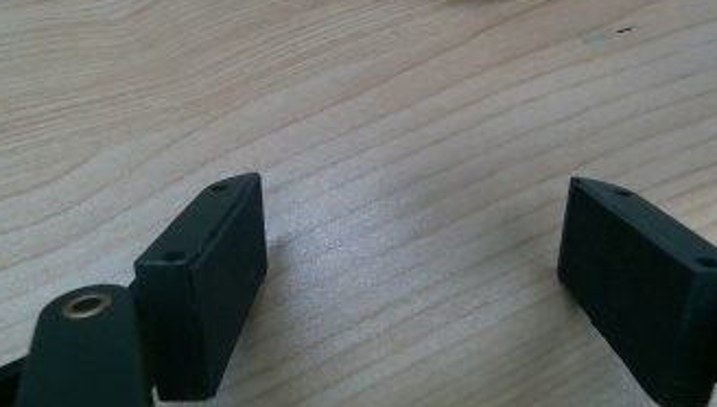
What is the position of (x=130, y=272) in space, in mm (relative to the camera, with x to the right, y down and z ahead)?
(-51, 15, 108)

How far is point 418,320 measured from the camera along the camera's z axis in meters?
0.10

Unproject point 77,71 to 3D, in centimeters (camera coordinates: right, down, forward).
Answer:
(-8.0, -3.8, 13.5)

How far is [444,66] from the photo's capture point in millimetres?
134

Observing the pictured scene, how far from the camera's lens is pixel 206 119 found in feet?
0.42

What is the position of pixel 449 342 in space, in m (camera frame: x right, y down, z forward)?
(0.019, 0.029, 0.101)

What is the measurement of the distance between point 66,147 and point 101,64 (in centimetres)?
2.9

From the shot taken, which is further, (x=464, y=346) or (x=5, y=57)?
(x=5, y=57)

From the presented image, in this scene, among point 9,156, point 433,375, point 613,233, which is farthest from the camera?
point 9,156

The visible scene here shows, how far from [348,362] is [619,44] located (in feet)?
0.39

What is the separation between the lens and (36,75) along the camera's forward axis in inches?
5.27

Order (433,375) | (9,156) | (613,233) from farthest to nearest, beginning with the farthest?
(9,156)
(433,375)
(613,233)

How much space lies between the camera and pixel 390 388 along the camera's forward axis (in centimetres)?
9.8

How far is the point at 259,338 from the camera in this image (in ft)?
0.34

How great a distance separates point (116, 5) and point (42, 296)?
9.2 cm

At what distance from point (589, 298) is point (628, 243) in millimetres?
17

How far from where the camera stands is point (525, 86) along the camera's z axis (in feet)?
0.43

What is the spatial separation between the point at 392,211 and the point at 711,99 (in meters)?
0.10

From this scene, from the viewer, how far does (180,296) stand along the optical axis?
66 millimetres

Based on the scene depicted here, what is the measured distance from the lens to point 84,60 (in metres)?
0.14

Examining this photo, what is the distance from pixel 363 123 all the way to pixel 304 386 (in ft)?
0.22

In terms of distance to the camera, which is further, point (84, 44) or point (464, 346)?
point (84, 44)

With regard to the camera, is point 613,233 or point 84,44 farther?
point 84,44
